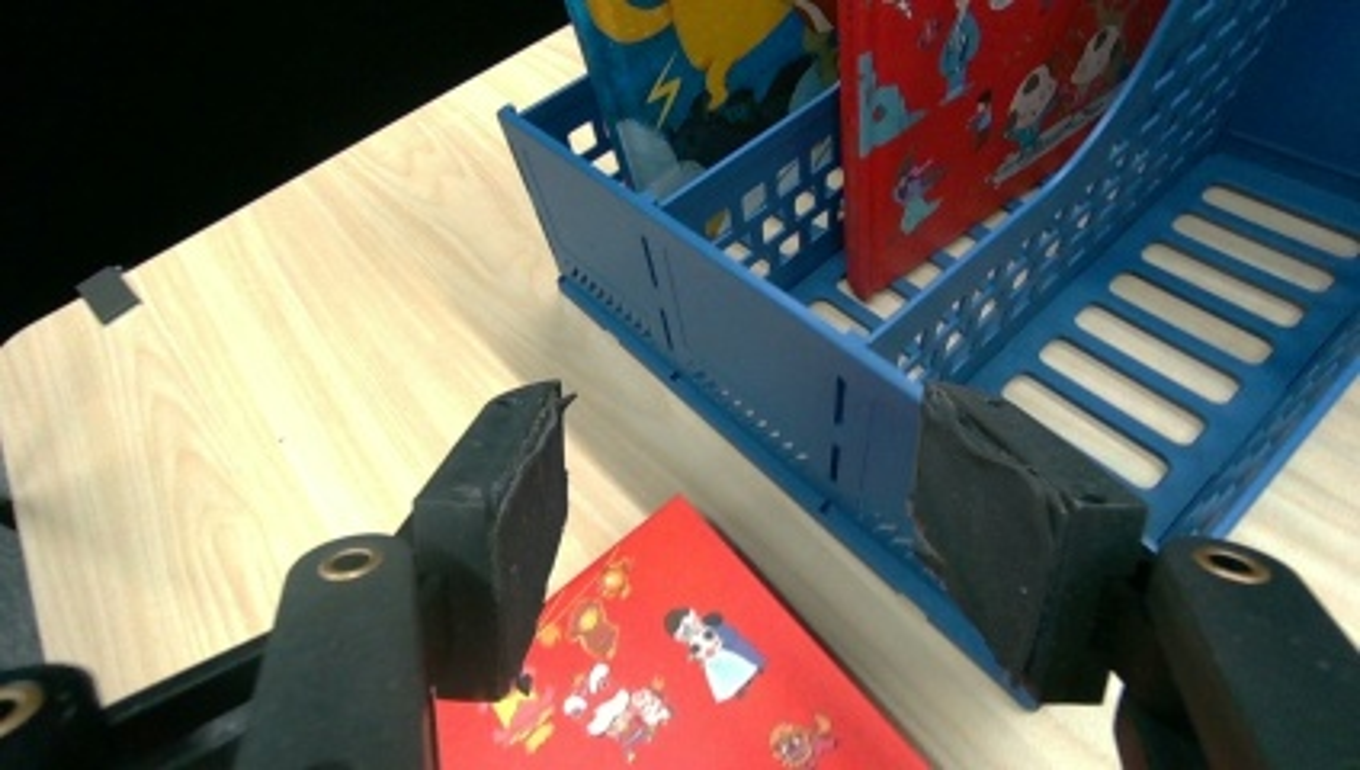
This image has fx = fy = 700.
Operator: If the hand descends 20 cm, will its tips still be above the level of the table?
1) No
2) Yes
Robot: 1) No
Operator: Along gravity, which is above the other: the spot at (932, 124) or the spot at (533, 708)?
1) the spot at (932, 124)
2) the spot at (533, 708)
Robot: 1) the spot at (932, 124)
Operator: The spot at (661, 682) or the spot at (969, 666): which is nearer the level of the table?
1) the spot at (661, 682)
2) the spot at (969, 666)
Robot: 2) the spot at (969, 666)
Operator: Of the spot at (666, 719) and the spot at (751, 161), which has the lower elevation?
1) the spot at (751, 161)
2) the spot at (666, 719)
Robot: 2) the spot at (666, 719)
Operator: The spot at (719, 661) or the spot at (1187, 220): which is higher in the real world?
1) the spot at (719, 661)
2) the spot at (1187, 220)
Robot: 1) the spot at (719, 661)
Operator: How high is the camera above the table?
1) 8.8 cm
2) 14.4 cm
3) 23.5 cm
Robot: 3) 23.5 cm
